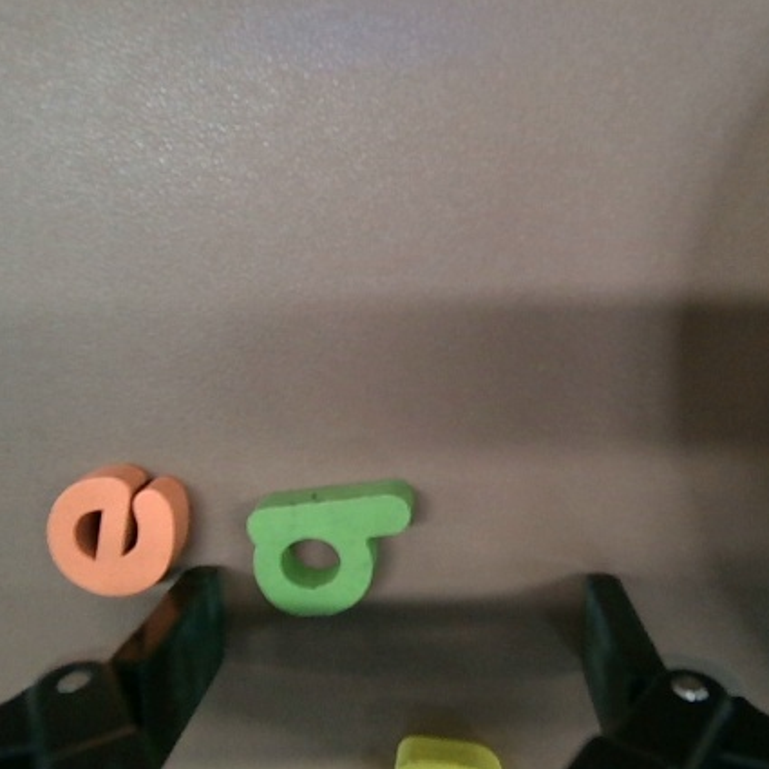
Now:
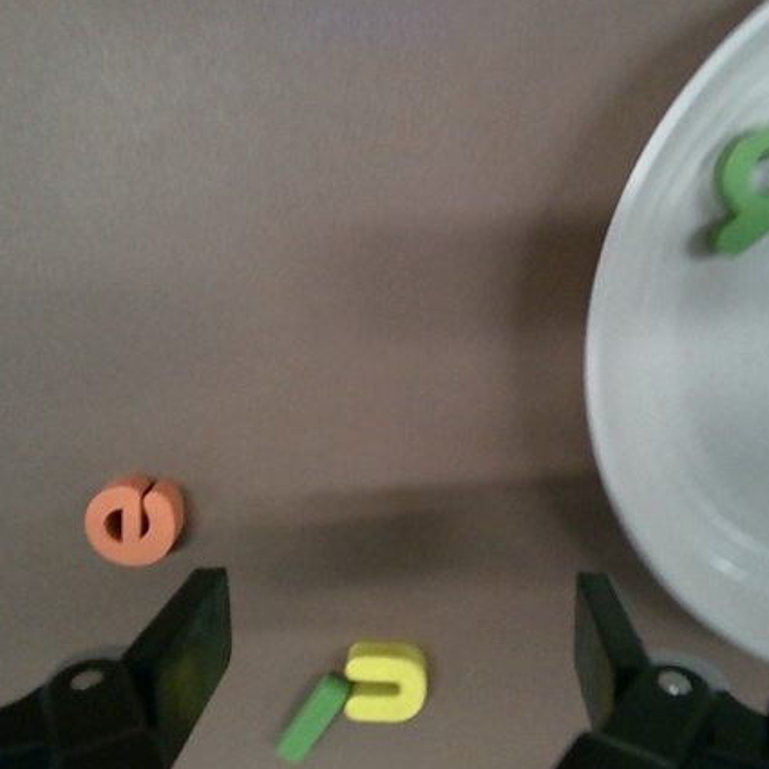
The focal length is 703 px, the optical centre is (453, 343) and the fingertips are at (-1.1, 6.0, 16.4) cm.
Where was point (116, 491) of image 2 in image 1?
[98, 483]
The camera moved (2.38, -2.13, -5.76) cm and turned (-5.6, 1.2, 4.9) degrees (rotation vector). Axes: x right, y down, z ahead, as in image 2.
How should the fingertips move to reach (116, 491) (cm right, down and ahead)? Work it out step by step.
Same point in image 1: (98, 483)
Lens distortion: small
Corrected for the turn = (98, 483) rotated by (5.6, -1.2, -4.9) degrees = (96, 444)
Disparity in y = 444 - 491 = -47 px
Pixels from centre = 444 - 343 = 101 px
Depth = (focal length × move down - pixels from centre × move ahead) / disparity = (703 × (-2.13) - 101 × (-5.76)) / (-47) = (-1497.39 - (-581.76)) / (-47) = -915.63 / (-47) = 19.5 cm
Right of the camera = (x - centre x) × depth / focal length = (116 - 453) × 19.5 / 703 = -9.3 cm
Down from the camera = (y - centre y) × depth / focal length = (491 - 343) × 19.5 / 703 = 4.1 cm
Offset = (right, down, depth) - fingertips = (-9.3, 4.1, 19.5) - (-1.1, 6.0, 16.4) = (-8.2, -1.9, 3.1) cm
Between the fingers? no
